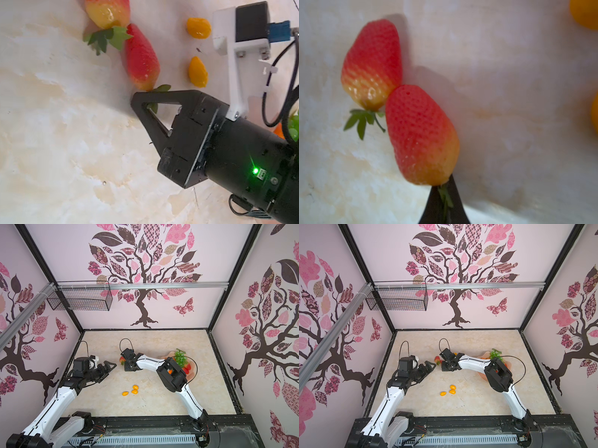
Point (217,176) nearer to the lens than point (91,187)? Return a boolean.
true
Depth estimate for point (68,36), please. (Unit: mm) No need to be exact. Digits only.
221
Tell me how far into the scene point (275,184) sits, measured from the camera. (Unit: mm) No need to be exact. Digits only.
167
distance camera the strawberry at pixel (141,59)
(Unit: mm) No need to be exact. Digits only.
240
